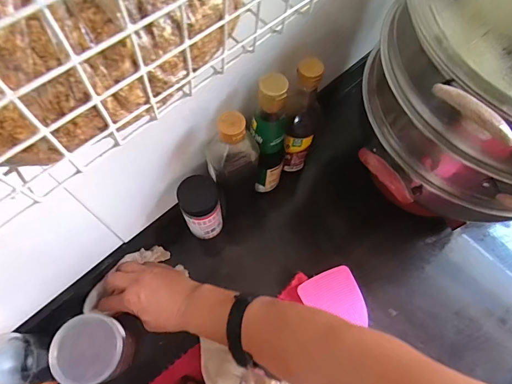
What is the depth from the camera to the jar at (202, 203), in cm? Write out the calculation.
Opposite edges: (193, 175), (207, 239)
Actual size across the line of sight: about 9.8 cm
Apparent size = sqrt((207 - 193)^2 + (239 - 175)^2) = 66 px
Focal length: about 350 px
Distance = focal length * actual size / apparent size = 350 * 9.8 / 66 = 52.0 cm
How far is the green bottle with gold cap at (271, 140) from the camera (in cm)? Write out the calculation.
Opposite edges: (271, 72), (264, 192)
Actual size across the line of sight: about 17.0 cm
Apparent size = sqrt((271 - 264)^2 + (192 - 72)^2) = 120 px
Distance = focal length * actual size / apparent size = 350 * 17.0 / 120 = 49.6 cm
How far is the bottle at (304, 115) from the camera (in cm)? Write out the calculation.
Opposite edges: (314, 56), (293, 171)
Actual size across the line of sight: about 17.3 cm
Apparent size = sqrt((314 - 293)^2 + (171 - 56)^2) = 117 px
Distance = focal length * actual size / apparent size = 350 * 17.3 / 117 = 51.8 cm
